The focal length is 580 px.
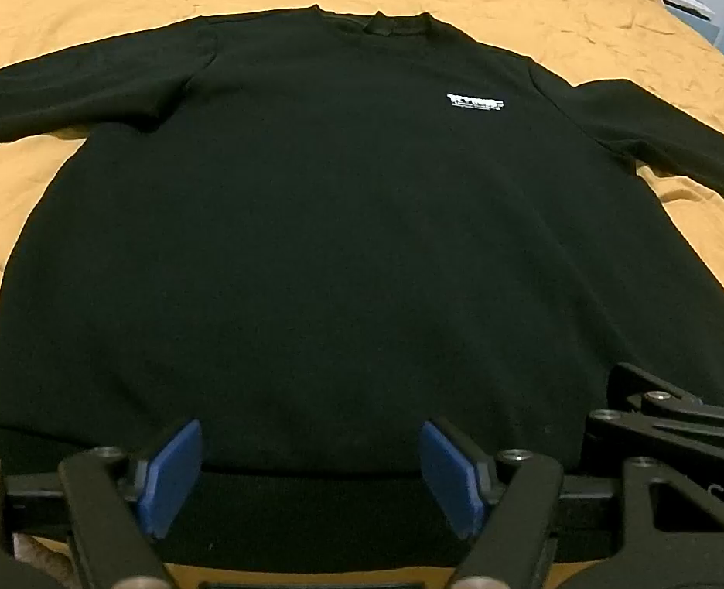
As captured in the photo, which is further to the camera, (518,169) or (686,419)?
(518,169)

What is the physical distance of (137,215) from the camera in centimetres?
37.2

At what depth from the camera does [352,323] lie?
1.131 ft

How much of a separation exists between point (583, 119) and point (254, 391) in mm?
518

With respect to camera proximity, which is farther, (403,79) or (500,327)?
(403,79)

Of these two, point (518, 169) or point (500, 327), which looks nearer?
point (500, 327)

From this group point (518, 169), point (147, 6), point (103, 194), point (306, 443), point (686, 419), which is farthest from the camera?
point (147, 6)

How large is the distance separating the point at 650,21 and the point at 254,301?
1.20m

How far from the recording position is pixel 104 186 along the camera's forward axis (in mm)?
386

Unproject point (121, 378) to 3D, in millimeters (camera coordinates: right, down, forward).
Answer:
(-127, 45, 288)

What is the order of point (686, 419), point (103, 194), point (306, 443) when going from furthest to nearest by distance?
point (103, 194) → point (306, 443) → point (686, 419)

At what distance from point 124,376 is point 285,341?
0.303 feet

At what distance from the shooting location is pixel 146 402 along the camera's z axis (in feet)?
0.93

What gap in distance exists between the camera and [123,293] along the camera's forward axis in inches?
12.74

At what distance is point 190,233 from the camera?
371mm

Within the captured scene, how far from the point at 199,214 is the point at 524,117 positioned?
38.1 cm

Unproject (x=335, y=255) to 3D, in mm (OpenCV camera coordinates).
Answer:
(-17, -26, 382)

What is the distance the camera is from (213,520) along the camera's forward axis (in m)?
0.27

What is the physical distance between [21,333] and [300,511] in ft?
0.59

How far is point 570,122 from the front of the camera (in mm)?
612

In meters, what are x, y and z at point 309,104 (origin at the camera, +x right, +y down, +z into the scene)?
(-0.047, -0.179, 0.528)

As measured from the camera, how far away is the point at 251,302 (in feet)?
1.12

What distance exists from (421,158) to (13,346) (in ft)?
1.16
